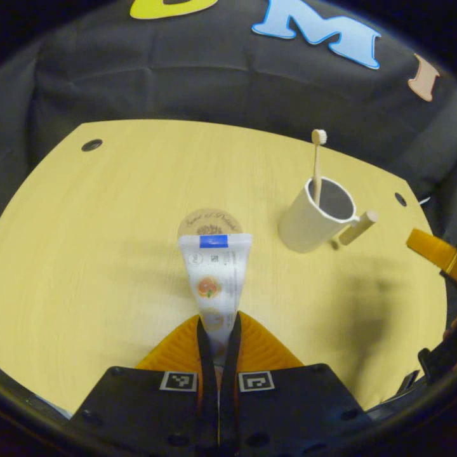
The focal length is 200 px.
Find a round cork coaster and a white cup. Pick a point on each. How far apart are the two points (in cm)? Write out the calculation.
Round cork coaster: at (209, 221), depth ≈ 36.3 cm
White cup: at (310, 224), depth ≈ 28.2 cm
Difference in the image plane ≈ 15.7 cm
Depth difference = 36.3 − 28.2 = 8.1 cm
Total distance = √(difference in the image plane² + depth difference²) = √(15.7² + 8.1²) = 17.7 cm
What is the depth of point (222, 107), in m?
0.578
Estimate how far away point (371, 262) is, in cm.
35.7
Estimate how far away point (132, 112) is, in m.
0.601
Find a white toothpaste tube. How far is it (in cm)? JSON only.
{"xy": [214, 252], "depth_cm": 10.3}
